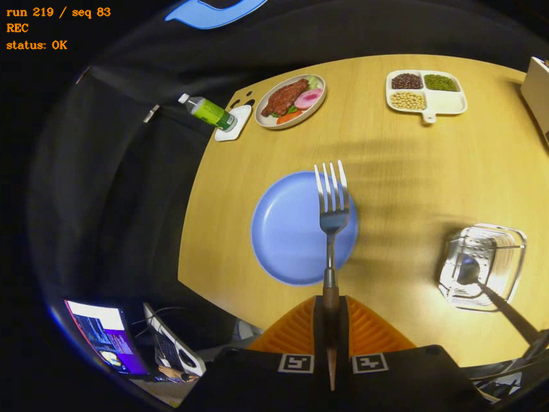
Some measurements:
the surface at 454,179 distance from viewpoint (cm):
22
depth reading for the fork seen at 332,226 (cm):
16
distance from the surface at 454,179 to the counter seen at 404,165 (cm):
8
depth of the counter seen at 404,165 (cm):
28
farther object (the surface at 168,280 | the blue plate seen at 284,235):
surface at 168,280
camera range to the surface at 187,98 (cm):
48
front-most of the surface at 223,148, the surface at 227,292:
surface at 227,292
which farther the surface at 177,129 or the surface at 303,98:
surface at 177,129
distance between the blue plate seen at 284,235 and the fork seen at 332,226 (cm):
22
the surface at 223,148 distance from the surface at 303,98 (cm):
29
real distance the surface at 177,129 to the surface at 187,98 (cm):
51
